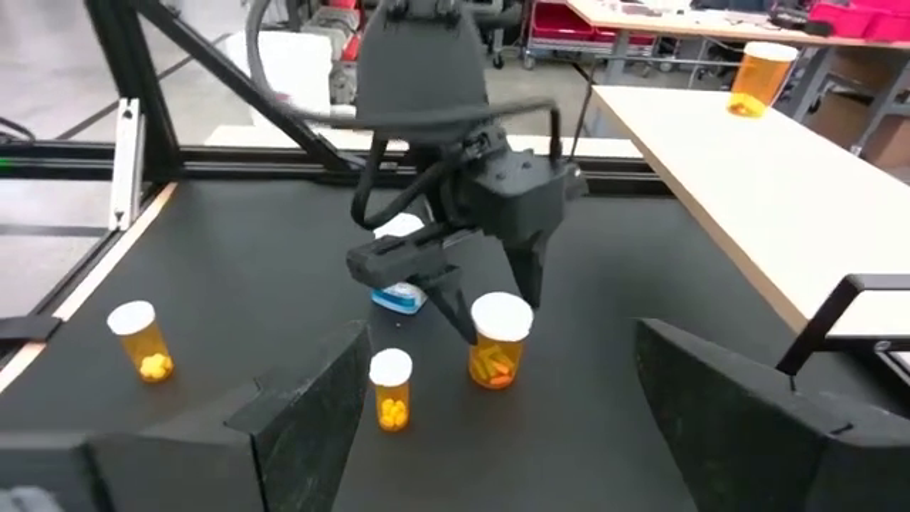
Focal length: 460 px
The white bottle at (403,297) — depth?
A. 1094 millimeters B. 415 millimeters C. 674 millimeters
B.
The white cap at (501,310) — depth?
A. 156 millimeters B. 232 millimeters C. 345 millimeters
C.
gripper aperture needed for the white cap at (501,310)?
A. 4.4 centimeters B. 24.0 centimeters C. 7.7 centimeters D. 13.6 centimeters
A.
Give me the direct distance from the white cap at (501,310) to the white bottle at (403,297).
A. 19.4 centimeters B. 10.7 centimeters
B.
